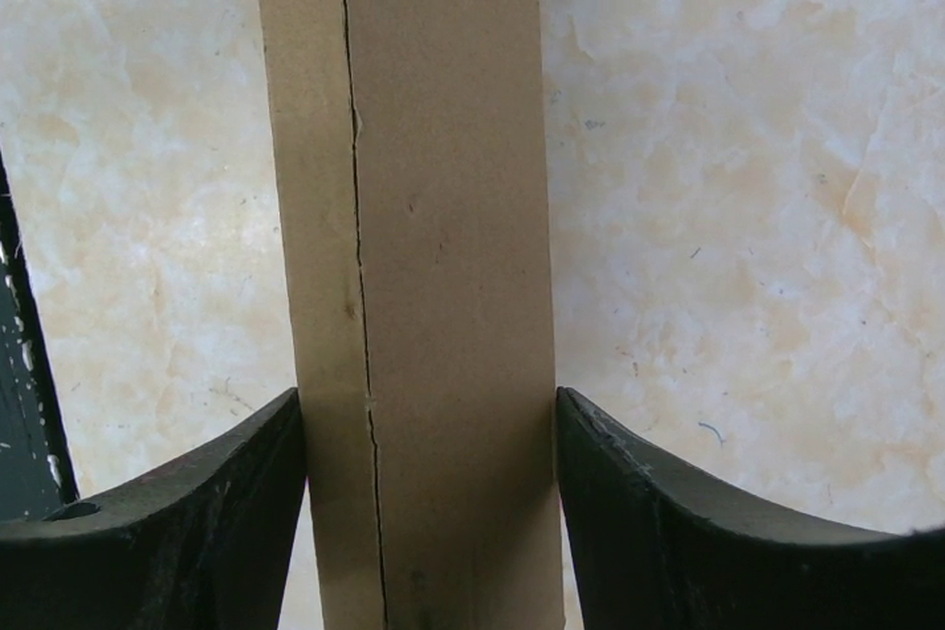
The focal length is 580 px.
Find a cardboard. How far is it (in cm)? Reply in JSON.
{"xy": [408, 78], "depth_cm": 12.1}
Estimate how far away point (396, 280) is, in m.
0.120
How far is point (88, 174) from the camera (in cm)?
29.7
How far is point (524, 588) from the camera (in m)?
0.133
